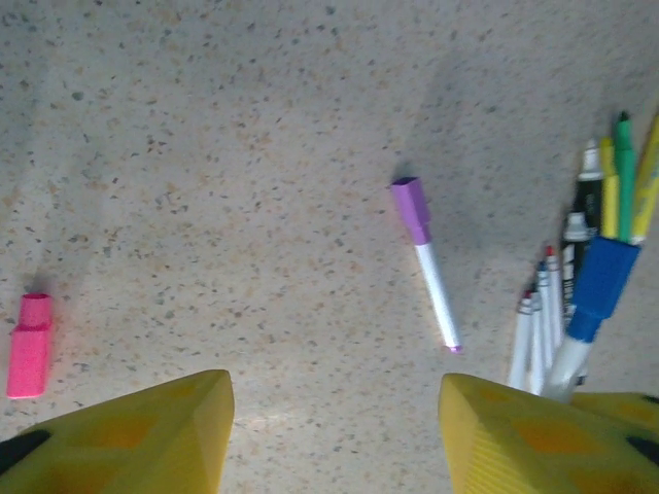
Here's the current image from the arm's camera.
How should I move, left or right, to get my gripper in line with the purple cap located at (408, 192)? right
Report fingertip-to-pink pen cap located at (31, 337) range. 11.4 cm
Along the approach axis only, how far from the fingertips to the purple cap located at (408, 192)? 12.1 cm
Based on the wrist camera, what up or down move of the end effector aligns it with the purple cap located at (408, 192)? up by 0.6 cm
